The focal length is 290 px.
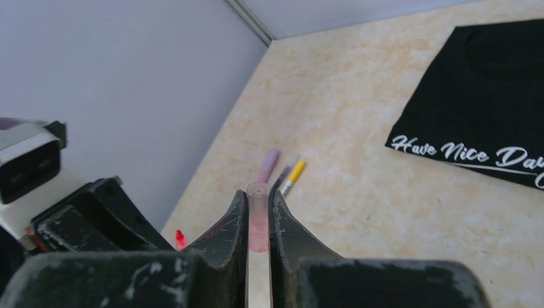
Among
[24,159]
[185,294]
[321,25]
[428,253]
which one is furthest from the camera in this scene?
[321,25]

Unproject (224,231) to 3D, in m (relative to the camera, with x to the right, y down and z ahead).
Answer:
(-0.015, 0.024, 0.090)

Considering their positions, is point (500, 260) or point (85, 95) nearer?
point (500, 260)

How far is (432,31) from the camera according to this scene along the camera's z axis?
1.623 feet

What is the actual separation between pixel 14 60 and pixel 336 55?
2.126 ft

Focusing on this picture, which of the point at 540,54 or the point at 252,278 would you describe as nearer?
the point at 540,54

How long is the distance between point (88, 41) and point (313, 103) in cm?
50.7

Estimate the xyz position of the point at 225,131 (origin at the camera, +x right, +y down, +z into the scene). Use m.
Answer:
(-0.124, -0.060, 0.778)

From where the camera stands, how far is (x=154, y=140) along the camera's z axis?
748 mm

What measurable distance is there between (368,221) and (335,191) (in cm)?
7.6

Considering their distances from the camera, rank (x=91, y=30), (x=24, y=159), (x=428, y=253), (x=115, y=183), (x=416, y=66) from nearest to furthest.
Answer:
1. (x=24, y=159)
2. (x=115, y=183)
3. (x=428, y=253)
4. (x=416, y=66)
5. (x=91, y=30)

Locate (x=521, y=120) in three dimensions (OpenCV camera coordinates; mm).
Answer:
(272, -36, 315)

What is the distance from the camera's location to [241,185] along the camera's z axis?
0.623 meters

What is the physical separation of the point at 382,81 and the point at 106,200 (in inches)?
18.30

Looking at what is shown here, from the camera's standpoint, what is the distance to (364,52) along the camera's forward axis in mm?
580

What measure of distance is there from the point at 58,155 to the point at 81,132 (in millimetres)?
528

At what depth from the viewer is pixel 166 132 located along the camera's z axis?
29.98 inches

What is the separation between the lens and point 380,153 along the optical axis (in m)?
0.442

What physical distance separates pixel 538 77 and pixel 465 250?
0.212m

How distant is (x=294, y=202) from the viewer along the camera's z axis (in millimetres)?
507

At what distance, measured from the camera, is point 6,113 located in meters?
0.564

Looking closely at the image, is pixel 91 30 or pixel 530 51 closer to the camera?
pixel 530 51

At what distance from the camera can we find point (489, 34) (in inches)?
15.61
